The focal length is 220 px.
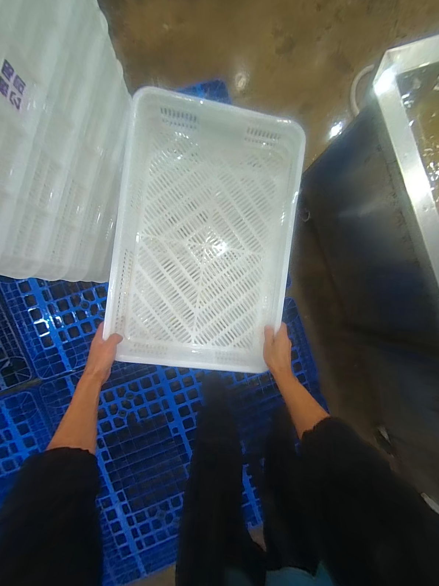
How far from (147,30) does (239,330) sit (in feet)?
5.262

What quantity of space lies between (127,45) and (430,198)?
1.530 meters

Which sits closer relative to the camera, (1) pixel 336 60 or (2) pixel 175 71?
(2) pixel 175 71

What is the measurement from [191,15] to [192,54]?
0.206 meters

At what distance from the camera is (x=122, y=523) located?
1015 millimetres

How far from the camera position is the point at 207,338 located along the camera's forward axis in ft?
2.033

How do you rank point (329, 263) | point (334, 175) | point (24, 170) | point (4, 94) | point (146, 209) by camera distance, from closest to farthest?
1. point (4, 94)
2. point (24, 170)
3. point (146, 209)
4. point (334, 175)
5. point (329, 263)

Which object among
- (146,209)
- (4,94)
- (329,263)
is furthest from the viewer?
(329,263)

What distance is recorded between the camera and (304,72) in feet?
4.154

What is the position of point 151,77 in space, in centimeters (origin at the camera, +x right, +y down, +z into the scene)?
(-35.0, -110.2, 114.4)

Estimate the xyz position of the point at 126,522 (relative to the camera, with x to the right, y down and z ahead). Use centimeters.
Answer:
(-42.7, 104.8, 102.0)

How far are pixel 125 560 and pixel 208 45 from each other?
256.6cm

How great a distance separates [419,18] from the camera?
1.414m

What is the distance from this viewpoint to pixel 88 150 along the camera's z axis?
1.774 feet

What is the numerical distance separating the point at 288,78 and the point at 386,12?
0.853 meters

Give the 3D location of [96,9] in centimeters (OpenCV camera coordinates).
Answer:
(-24.4, -56.0, 44.1)

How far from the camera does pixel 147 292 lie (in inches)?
23.22

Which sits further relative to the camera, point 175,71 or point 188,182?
point 175,71

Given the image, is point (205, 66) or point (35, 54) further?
point (205, 66)

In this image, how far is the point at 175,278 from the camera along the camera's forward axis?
598mm

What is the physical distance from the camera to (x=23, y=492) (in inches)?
10.61

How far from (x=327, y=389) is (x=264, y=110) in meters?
1.668

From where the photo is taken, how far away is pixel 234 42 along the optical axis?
4.002ft
